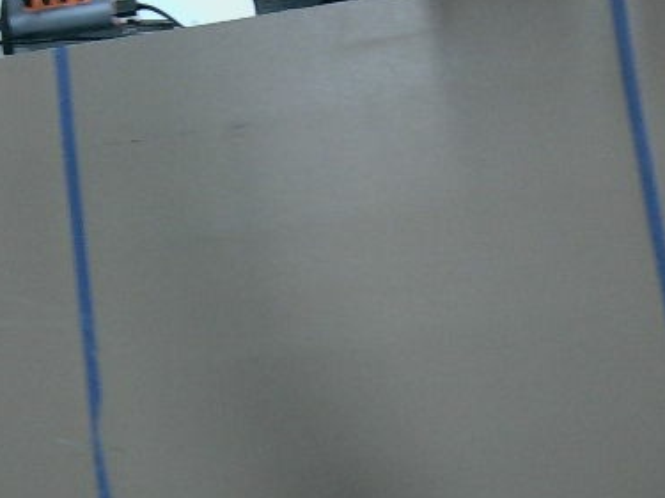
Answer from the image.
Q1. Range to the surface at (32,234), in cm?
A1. 58.9 cm

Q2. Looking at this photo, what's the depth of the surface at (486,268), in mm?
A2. 567 mm

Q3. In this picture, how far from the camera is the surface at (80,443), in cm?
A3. 56.7 cm

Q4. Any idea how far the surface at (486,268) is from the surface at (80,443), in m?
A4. 0.308 m

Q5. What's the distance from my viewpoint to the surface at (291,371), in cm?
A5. 56.5 cm

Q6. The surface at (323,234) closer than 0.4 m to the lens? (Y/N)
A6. N

